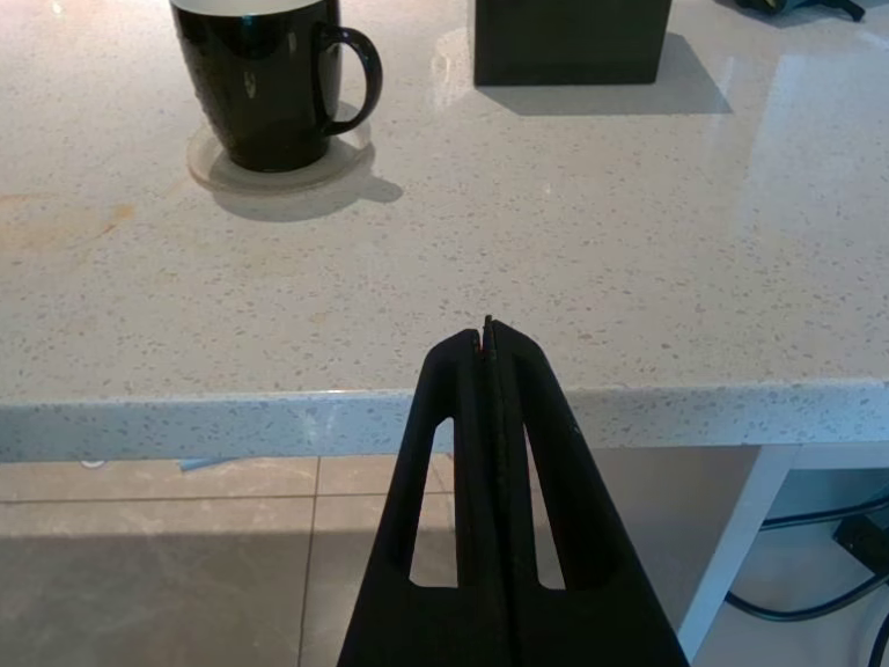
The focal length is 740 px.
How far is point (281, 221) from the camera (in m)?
0.377
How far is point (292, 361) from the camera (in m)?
0.308
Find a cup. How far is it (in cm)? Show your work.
Location: (262, 31)
Edges: (196, 90), (355, 30)
Apparent size = sqrt((355 - 196)^2 + (90 - 30)^2) = 170 px
Actual size: about 8.8 cm
Distance from the camera = focal length * actual size / apparent size = 740 * 8.8 / 170 = 38.3 cm
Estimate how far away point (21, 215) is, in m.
0.393
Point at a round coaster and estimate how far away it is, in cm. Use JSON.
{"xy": [220, 176], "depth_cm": 41.0}
